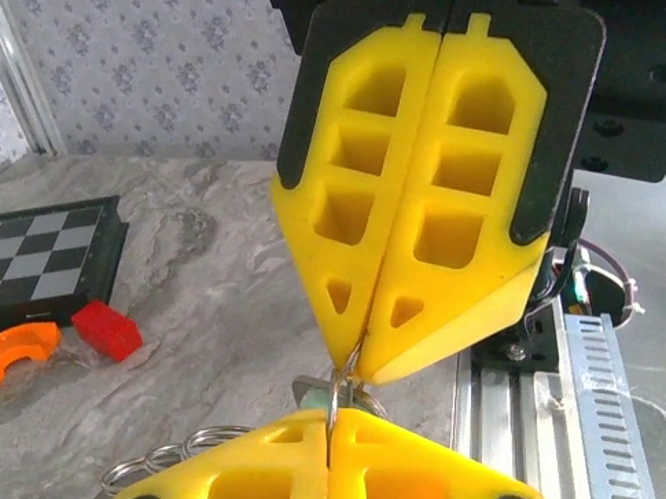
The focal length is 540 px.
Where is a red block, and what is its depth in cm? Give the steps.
Location: (106, 329)
Edges: (95, 348), (119, 312)
Apparent size = sqrt((119 - 95)**2 + (348 - 312)**2) = 43 px
Actual size ~ 4.0 cm
Depth = focal length * actual size / apparent size = 540 * 4.0 / 43 = 50.2 cm
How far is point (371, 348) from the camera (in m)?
0.09
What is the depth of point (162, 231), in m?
0.66
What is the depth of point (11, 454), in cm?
41.9
